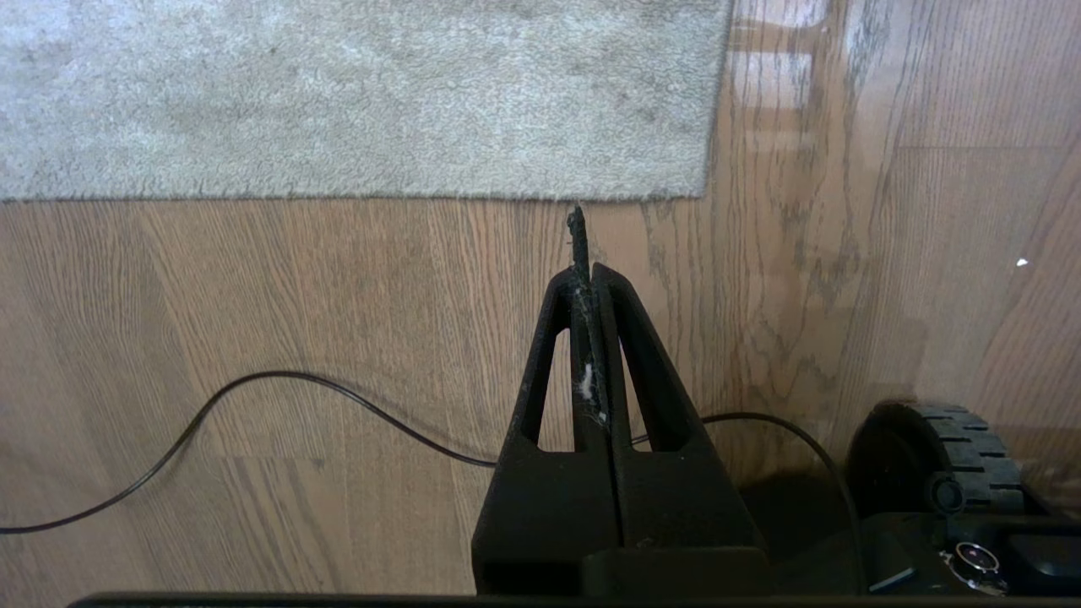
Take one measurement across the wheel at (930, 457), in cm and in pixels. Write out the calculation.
Physical size ≈ 13.9 cm
Opposite edges: (848, 459), (1007, 457)
Size in pixels = √((1007 - 848)² + (459 - 457)²) = 159 px
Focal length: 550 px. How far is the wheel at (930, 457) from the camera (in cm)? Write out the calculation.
Distance = focal length × physical size / size in pixels = 550 × 13.9 / 159 = 48.1 cm
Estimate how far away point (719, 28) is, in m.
0.392
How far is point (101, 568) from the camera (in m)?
0.659
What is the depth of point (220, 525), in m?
0.622
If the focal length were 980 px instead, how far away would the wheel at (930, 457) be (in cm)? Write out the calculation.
Distance = focal length × physical size / size in pixels = 980 × 13.9 / 159 = 85.7 cm
